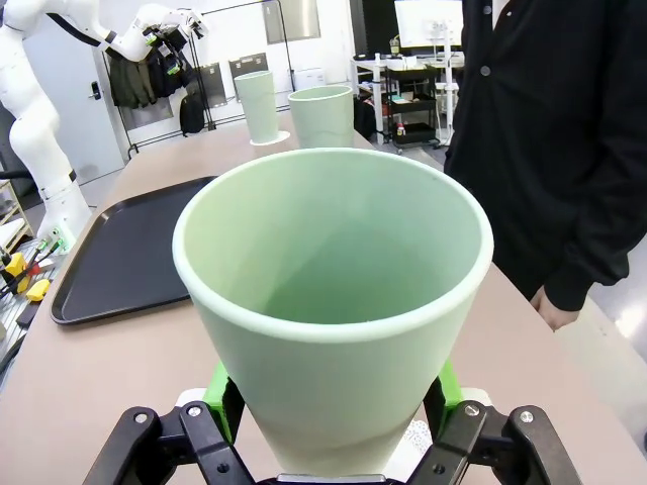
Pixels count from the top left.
What's the z-distance of the point at (369, 273) from the camera? Answer in a sentence. The distance between the lens and the point at (369, 273) is 13.3 centimetres.
What's the z-distance of the point at (53, 405) from the camera? Answer in a sentence. The distance between the lens and the point at (53, 405) is 27.7 centimetres.
What's the z-distance of the point at (157, 220) from the camera? Answer in a sentence. The distance between the lens and the point at (157, 220) is 56.8 centimetres.
